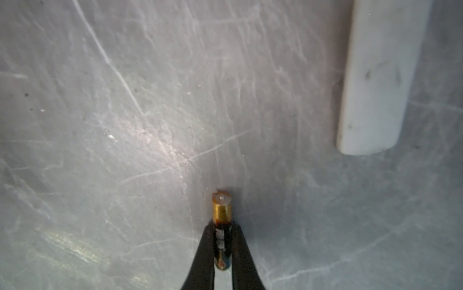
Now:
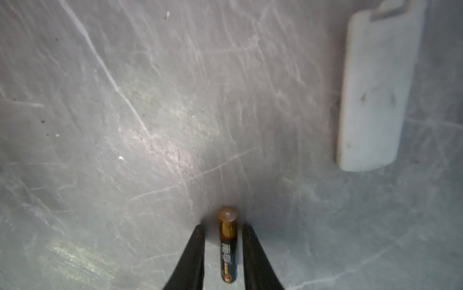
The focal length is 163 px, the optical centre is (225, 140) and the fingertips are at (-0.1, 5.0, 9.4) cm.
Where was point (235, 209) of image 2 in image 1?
[230, 194]
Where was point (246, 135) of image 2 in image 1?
[244, 114]
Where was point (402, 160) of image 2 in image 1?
[403, 144]
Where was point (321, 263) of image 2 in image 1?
[316, 252]
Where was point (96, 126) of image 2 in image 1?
[84, 101]
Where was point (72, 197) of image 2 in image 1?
[59, 179]
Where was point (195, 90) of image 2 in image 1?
[191, 64]
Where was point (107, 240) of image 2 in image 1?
[96, 225]
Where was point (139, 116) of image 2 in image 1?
[131, 91]
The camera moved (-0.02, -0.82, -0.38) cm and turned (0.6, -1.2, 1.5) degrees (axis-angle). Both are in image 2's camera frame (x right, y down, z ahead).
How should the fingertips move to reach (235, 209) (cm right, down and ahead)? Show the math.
In image 1: (230, 194)
Lens distortion: small
With the camera's turn undone = (230, 194) rotated by (-0.6, 1.2, -1.5) degrees = (235, 196)
Parallax in y = 196 - 209 = -13 px
Pixels from centre = 196 - 140 = 56 px
Depth = (focal length * move down - pixels from centre * move ahead) / parallax = (163 * (-0.82) - 56 * (-0.38)) / (-13) = (-133.66 - (-21.28)) / (-13) = -112.38 / (-13) = 8.6 cm
Right of the camera ~ 0.5 cm
Down from the camera ~ 3.5 cm
Offset = (right, down, depth) - fingertips = (0.5, 3.5, 8.6) - (-0.1, 5.0, 9.4) = (0.6, -1.5, -0.8) cm
Between the fingers? maybe
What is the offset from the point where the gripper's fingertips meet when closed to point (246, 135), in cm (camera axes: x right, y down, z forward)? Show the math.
In image 1: (244, 114)
Lens distortion: small
With the camera's turn undone = (244, 114) rotated by (-0.6, 1.2, -1.5) degrees = (247, 115)
Parallax in y = 115 - 135 = -20 px
Pixels from centre = 115 - 140 = -25 px
Depth = (focal length * move down - pixels from centre * move ahead) / parallax = (163 * (-0.82) - (-25) * (-0.38)) / (-20) = (-133.66 - 9.5) / (-20) = -143.16 / (-20) = 7.2 cm
Right of the camera = (x - centre x) * depth / focal length = (246 - 225) * 7.2 / 163 = 0.9 cm
Down from the camera = (y - centre y) * depth / focal length = (135 - 140) * 7.2 / 163 = -0.2 cm
Offset = (right, down, depth) - fingertips = (0.9, -0.2, 7.2) - (-0.1, 5.0, 9.4) = (1.0, -5.2, -2.2) cm
Between the fingers? no
